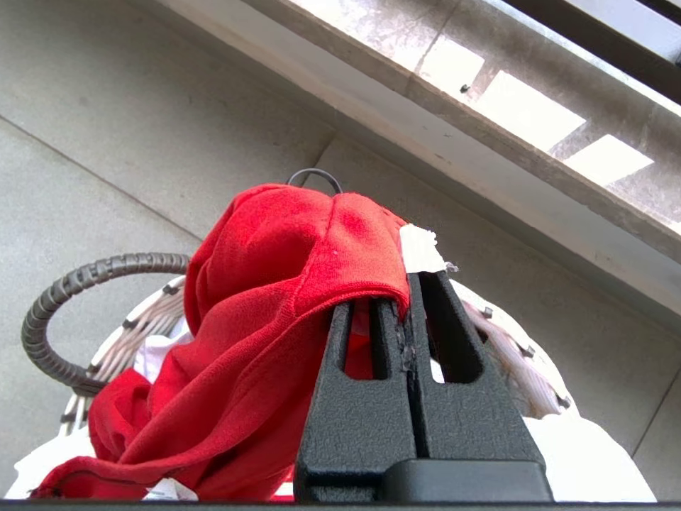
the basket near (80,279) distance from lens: 0.263 m.
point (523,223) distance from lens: 0.592 m.
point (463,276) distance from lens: 0.657 m.
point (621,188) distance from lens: 0.383 m.
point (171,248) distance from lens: 0.662 m.
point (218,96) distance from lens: 0.682 m.
